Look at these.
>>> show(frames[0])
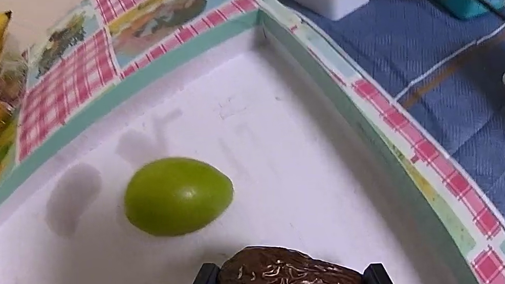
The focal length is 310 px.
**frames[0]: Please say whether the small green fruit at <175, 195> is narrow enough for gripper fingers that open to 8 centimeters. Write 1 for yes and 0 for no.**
1

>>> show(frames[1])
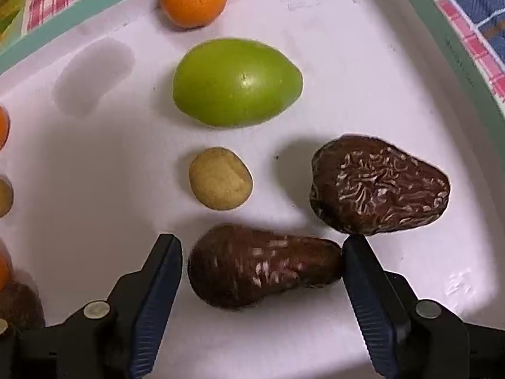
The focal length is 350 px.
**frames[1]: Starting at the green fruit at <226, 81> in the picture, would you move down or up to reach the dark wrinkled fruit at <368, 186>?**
Down

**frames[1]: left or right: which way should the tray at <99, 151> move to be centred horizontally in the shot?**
Right

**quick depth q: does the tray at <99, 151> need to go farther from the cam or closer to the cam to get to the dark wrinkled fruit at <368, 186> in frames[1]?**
Closer

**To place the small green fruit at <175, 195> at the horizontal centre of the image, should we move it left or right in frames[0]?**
Right

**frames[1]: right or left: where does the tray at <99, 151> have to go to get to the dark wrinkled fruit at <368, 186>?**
Right

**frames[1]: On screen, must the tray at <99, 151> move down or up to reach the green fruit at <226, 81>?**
Up

